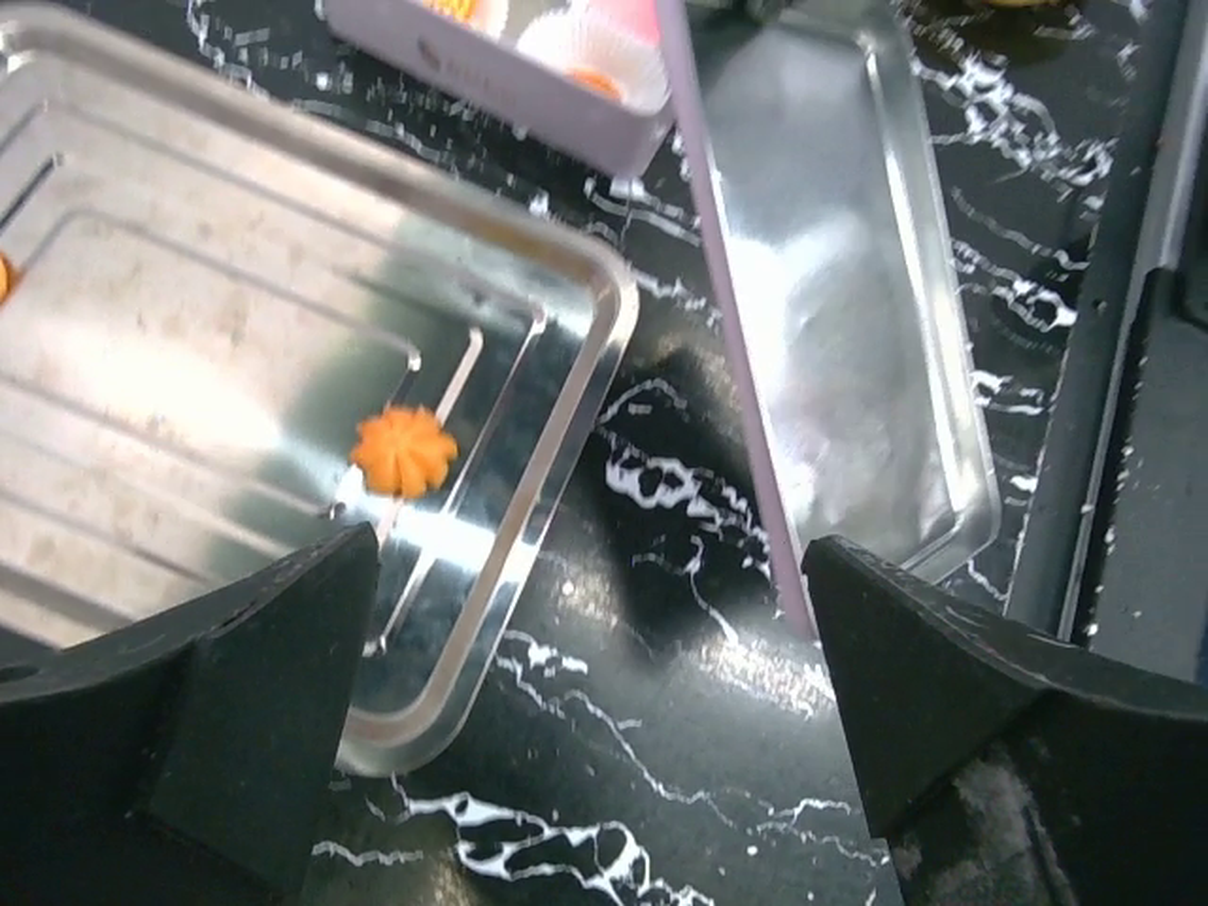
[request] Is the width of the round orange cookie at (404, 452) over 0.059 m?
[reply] No.
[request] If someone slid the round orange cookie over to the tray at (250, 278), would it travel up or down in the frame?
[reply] Up.
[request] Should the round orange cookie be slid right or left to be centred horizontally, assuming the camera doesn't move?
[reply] Right.
